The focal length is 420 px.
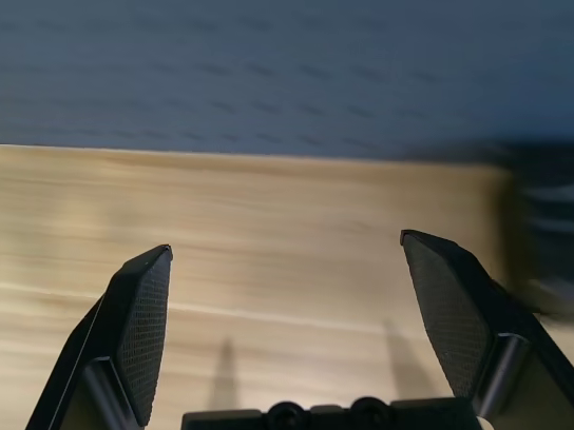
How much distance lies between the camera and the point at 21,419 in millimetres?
184

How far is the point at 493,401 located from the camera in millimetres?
87

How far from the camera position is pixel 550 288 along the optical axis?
203mm

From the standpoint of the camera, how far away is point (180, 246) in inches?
8.90

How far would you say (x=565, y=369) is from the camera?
0.240 ft

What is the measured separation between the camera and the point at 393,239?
0.223m

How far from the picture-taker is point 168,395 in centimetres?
18.7

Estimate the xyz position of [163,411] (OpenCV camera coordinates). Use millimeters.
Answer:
(-57, 90, 184)

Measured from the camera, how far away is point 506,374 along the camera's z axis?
8.4cm

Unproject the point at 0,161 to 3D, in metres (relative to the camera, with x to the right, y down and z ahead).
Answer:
(-0.188, -0.035, 0.261)

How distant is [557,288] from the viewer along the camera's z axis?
202 millimetres

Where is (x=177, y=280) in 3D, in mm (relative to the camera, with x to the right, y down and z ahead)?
(-58, 35, 216)
